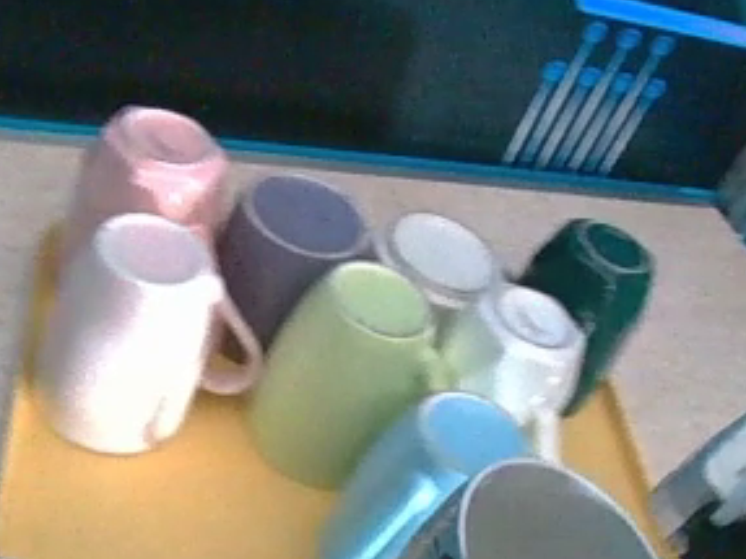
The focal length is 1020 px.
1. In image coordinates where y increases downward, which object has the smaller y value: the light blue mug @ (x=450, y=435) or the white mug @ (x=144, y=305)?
The white mug.
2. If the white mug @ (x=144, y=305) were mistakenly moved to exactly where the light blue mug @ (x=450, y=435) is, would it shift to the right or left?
Right.
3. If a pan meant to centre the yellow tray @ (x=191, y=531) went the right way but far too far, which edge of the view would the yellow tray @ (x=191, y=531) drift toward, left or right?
Right.
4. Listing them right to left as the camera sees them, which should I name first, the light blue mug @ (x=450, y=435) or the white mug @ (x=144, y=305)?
The light blue mug.
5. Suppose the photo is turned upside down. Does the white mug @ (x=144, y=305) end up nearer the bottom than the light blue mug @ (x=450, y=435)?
Yes.
